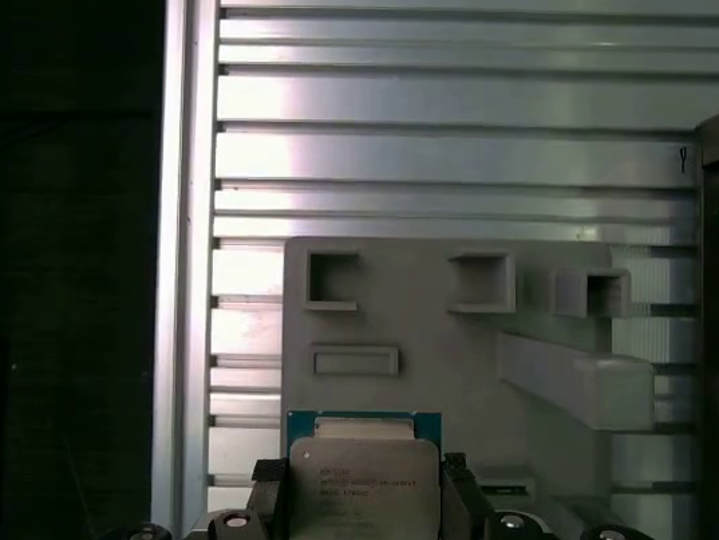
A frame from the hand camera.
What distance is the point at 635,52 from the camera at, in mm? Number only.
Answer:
372
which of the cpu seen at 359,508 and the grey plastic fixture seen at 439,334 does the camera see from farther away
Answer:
grey plastic fixture
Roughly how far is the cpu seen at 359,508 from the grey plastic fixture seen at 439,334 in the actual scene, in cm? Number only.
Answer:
21.2
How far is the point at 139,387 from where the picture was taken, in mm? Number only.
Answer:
1167
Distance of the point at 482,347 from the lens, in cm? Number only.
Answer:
35.3
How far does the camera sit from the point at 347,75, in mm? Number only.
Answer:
363
